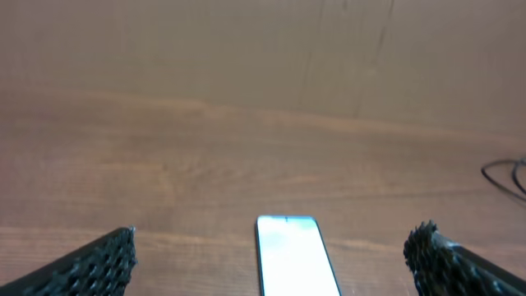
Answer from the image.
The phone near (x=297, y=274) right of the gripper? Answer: yes
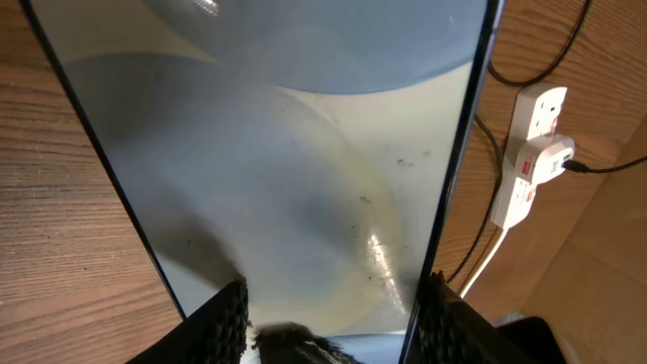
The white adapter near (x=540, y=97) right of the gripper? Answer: yes
